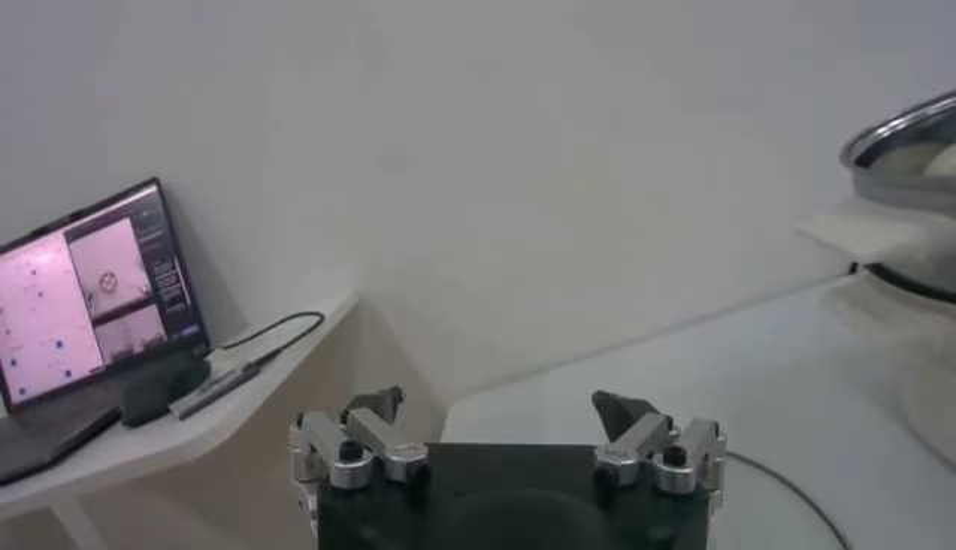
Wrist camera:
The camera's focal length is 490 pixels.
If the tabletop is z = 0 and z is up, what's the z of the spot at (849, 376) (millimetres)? Approximately 0 millimetres
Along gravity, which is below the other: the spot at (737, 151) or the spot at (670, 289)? The spot at (670, 289)
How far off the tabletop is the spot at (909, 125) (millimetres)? Approximately 214 millimetres
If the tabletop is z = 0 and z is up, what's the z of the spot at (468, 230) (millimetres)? Approximately 224 millimetres
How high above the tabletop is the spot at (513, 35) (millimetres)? Approximately 423 millimetres
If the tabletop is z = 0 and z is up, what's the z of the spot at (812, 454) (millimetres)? Approximately 0 millimetres
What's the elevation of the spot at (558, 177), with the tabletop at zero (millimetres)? Approximately 245 millimetres
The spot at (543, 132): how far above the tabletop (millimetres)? Approximately 304 millimetres
